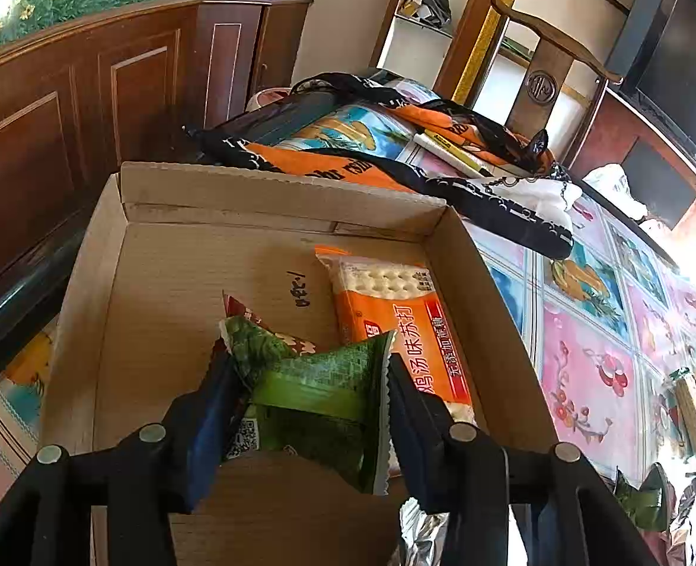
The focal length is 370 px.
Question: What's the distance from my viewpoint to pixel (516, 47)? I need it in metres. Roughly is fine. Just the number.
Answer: 1.09

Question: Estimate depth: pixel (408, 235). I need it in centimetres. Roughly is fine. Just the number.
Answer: 24

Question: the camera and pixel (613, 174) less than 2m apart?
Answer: Yes.

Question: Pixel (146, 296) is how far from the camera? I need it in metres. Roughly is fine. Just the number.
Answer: 0.16

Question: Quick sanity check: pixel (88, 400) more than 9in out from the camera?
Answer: No.

